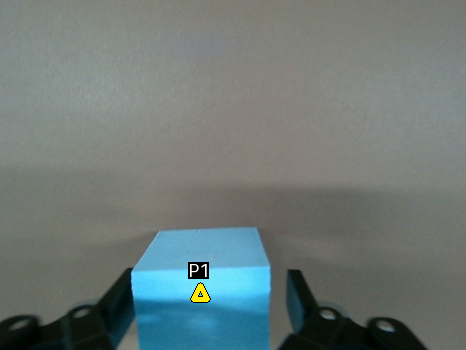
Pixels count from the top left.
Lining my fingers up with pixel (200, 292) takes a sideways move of 0.2 inches to the left.
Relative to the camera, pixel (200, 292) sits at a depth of 4.8 inches.
